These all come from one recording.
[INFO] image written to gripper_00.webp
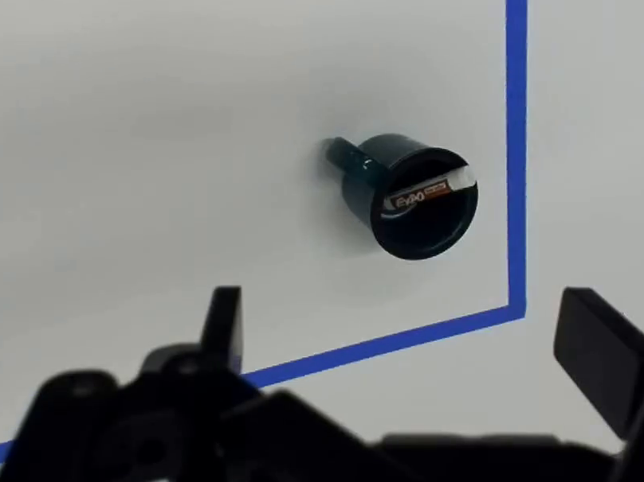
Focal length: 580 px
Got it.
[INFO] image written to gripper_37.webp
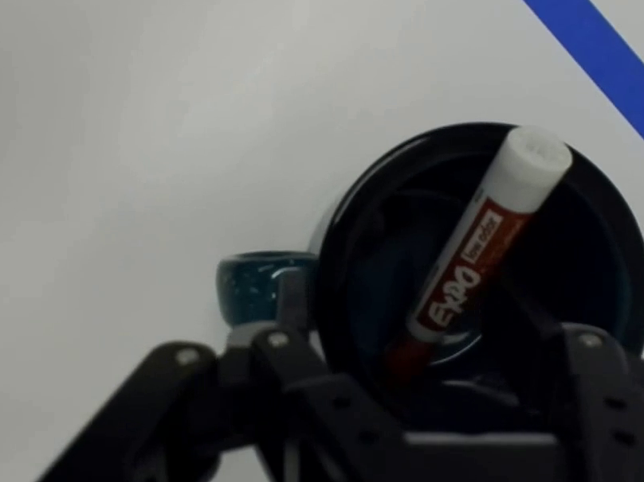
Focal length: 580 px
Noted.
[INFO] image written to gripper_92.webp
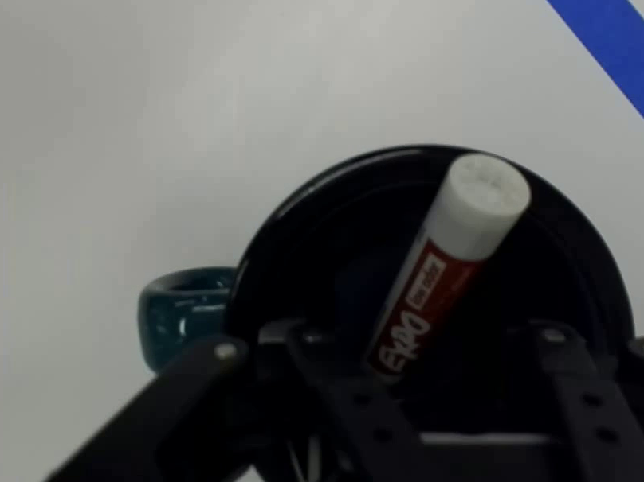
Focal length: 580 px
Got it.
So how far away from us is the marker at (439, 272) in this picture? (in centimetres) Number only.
14.8
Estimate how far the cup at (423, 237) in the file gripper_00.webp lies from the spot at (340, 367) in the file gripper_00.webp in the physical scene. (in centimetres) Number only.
21.6
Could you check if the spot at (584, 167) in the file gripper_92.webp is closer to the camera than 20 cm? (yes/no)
No.
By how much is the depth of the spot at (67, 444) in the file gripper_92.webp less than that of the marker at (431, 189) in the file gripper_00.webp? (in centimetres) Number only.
28.0
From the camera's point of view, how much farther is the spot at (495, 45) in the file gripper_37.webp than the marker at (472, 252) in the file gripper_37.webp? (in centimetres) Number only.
8.7
